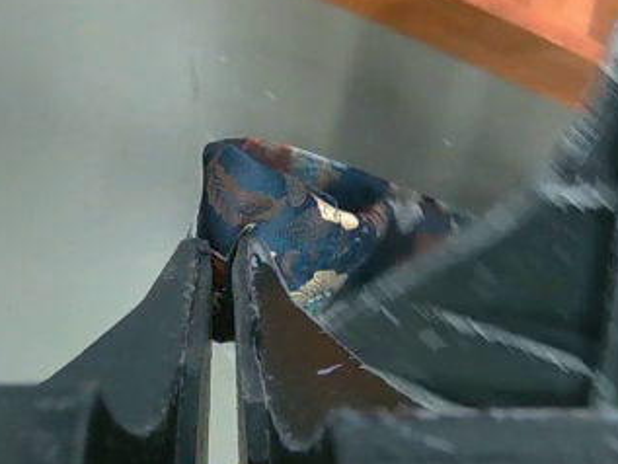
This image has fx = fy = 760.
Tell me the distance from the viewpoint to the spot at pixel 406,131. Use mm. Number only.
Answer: 292
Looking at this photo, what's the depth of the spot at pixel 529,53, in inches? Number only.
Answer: 10.8
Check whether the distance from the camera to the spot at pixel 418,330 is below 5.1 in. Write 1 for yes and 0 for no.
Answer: 0
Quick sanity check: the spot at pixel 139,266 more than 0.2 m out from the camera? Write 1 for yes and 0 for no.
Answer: 1
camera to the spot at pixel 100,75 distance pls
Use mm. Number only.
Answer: 242
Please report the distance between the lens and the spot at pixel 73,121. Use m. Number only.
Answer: 0.239
